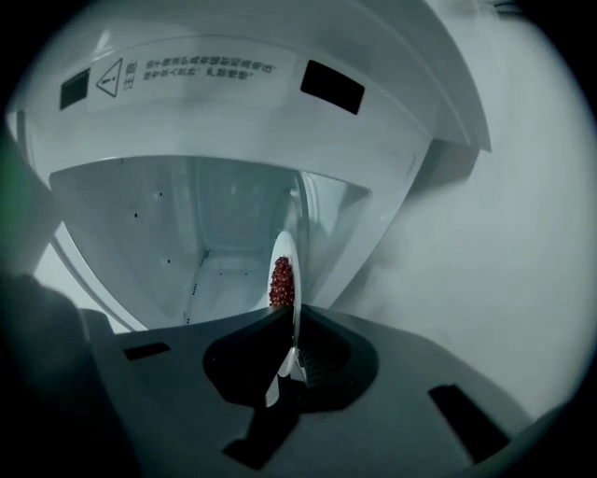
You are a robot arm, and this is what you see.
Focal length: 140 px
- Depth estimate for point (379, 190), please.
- Approx. 6.4 cm.
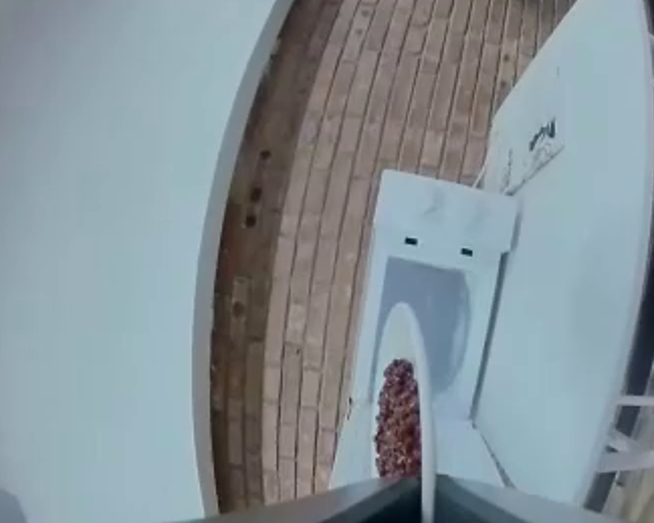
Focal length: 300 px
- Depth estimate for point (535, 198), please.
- Approx. 40.0 cm.
